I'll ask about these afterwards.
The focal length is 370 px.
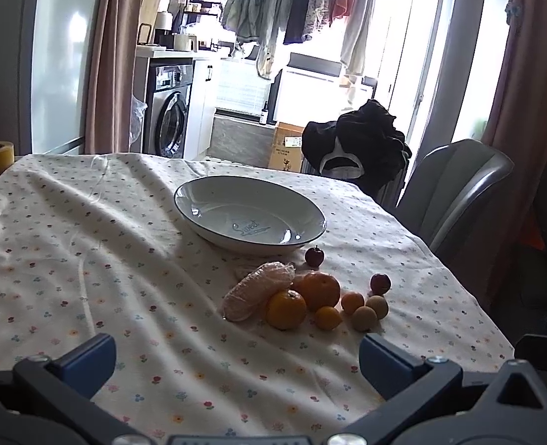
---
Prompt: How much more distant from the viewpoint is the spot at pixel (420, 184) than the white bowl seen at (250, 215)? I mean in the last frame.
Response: Compared with the white bowl seen at (250, 215), the spot at pixel (420, 184) is farther from the lens by 0.759 meters.

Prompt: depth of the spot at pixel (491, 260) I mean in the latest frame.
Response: The image puts the spot at pixel (491, 260) at a depth of 1.327 meters.

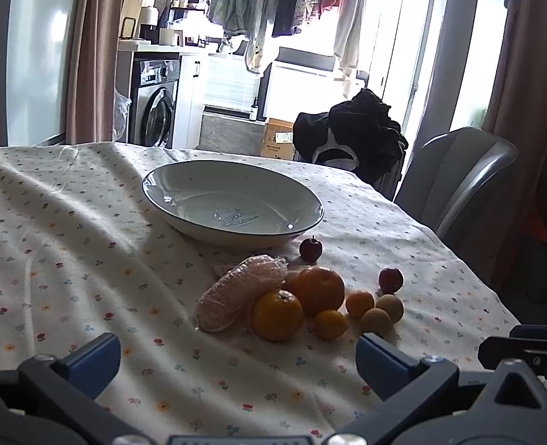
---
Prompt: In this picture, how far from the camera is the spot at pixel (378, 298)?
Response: The image puts the spot at pixel (378, 298) at a depth of 0.345 meters.

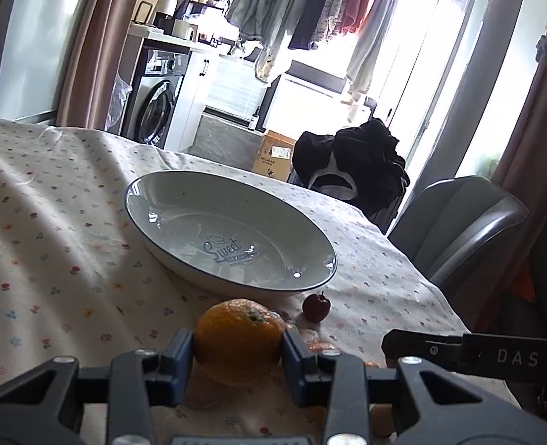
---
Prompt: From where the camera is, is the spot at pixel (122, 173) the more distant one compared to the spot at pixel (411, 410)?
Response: yes

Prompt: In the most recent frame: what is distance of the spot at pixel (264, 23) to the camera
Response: The depth of the spot at pixel (264, 23) is 1.946 meters.

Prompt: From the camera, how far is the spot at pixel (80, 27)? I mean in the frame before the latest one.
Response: As far as I can tell, the spot at pixel (80, 27) is 1.027 meters from the camera.

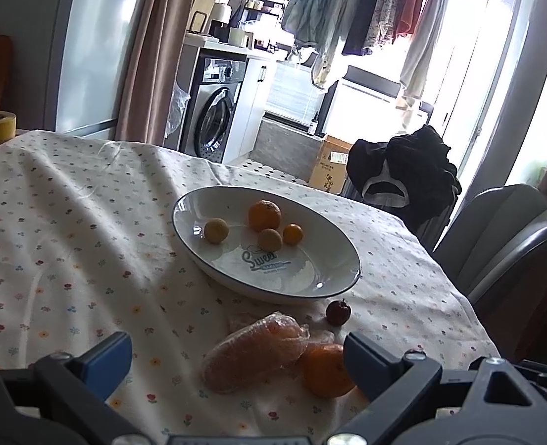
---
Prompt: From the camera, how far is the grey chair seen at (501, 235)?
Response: The z-distance from the camera to the grey chair seen at (501, 235) is 0.982 meters.

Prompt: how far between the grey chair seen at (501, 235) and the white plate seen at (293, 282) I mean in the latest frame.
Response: In the real scene, the grey chair seen at (501, 235) and the white plate seen at (293, 282) are separated by 0.916 meters, point to point.

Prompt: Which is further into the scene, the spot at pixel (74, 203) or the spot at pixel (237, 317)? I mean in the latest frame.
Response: Comparing the spot at pixel (237, 317) and the spot at pixel (74, 203), the more distant object is the spot at pixel (74, 203).

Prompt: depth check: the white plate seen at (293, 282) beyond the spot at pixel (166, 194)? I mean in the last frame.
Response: no

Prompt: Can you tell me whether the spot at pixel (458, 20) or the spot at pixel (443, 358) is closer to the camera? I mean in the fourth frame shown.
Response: Of the spot at pixel (458, 20) and the spot at pixel (443, 358), the lower depth value goes to the spot at pixel (443, 358).

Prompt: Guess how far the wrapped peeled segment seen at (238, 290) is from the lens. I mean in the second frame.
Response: The estimated depth of the wrapped peeled segment seen at (238, 290) from the camera is 0.267 meters.

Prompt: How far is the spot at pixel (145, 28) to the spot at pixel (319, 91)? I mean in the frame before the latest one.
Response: distance from the spot at pixel (145, 28) to the spot at pixel (319, 91) is roughly 1.577 meters

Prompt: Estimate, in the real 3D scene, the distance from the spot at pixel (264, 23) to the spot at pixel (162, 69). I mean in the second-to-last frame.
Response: In the real scene, the spot at pixel (264, 23) and the spot at pixel (162, 69) are separated by 0.683 meters, point to point.

